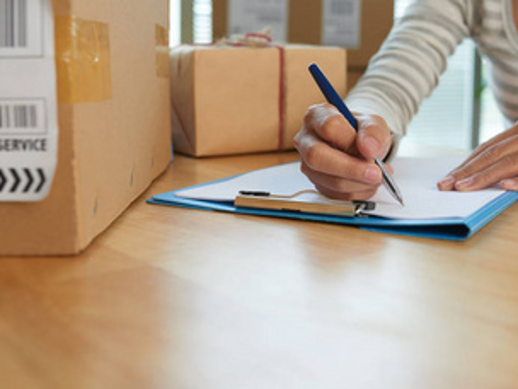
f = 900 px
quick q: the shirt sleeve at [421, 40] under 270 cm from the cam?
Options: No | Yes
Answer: Yes
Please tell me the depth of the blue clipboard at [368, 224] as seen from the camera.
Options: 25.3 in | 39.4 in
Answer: 25.3 in
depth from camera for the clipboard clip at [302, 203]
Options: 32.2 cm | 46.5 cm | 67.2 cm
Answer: 67.2 cm
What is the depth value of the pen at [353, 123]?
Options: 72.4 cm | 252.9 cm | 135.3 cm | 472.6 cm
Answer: 72.4 cm
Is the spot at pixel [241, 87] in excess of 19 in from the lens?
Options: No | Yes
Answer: Yes
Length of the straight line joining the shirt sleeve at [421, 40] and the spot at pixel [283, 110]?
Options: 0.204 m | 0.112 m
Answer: 0.204 m
